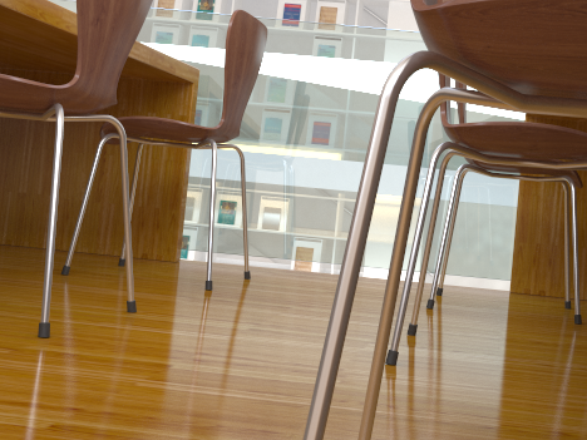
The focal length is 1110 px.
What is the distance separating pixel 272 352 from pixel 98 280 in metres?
1.03

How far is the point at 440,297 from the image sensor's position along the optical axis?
3070 millimetres

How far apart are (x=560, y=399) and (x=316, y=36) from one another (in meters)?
2.17

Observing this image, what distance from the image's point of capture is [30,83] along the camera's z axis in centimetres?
180

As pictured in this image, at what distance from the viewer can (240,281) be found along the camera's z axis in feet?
9.95

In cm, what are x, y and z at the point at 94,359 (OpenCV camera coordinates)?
(-28, 19, 161)

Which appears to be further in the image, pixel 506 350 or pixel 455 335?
pixel 455 335

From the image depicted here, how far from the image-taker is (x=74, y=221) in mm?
3543

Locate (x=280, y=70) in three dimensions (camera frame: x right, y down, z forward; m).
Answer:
(-0.04, -0.48, 3.57)

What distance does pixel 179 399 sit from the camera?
4.50 feet

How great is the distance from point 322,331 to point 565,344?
51 centimetres

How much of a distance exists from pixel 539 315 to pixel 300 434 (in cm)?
170

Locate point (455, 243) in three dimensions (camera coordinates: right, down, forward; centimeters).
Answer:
(52, 8, 352)

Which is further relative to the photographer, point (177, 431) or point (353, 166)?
point (353, 166)

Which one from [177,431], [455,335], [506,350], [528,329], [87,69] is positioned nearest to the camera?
[177,431]

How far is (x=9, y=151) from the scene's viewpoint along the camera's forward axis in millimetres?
3580

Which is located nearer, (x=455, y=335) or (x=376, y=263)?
(x=455, y=335)

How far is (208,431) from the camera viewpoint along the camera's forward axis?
1.21 meters

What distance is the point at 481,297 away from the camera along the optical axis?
3.18 meters

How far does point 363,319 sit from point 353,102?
4.28 ft

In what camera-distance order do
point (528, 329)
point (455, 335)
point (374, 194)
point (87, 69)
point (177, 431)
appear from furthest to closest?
point (528, 329)
point (455, 335)
point (87, 69)
point (177, 431)
point (374, 194)

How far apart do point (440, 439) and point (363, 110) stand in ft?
7.75

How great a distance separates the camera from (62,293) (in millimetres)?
2378
